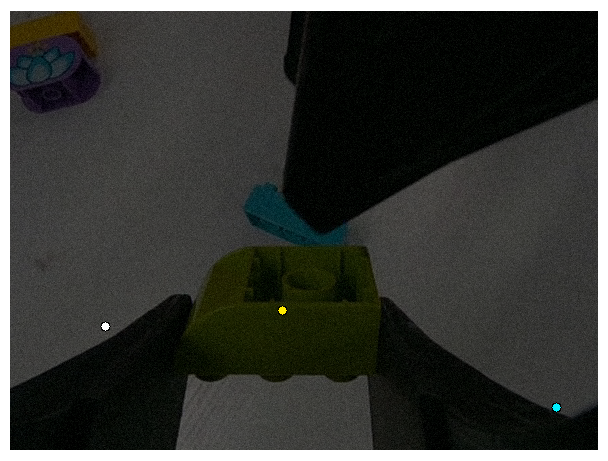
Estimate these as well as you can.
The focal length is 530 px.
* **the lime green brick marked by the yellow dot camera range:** 0.11 m
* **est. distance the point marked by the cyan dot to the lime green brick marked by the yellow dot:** 0.26 m
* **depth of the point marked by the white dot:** 0.34 m
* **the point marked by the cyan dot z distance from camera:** 0.30 m
